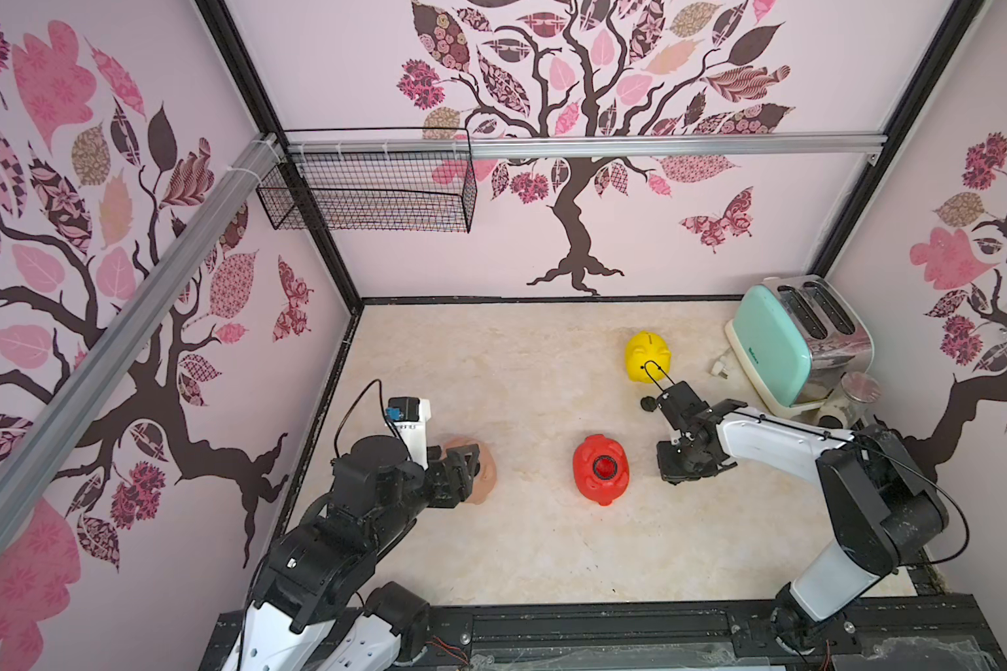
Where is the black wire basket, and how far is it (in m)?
(352, 181), 0.965 m
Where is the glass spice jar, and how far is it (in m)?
(848, 401), 0.884 m
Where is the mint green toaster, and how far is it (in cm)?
(797, 341), 91.6 cm
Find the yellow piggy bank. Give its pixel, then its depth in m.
(648, 356), 1.017 m
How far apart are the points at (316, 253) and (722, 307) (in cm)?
100.2
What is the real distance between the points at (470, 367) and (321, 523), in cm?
62.4
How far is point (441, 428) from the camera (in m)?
0.995
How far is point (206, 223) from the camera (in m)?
0.720
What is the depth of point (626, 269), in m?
1.237
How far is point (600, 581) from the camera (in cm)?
81.2
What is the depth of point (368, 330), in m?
1.173
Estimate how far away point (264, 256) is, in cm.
87.4
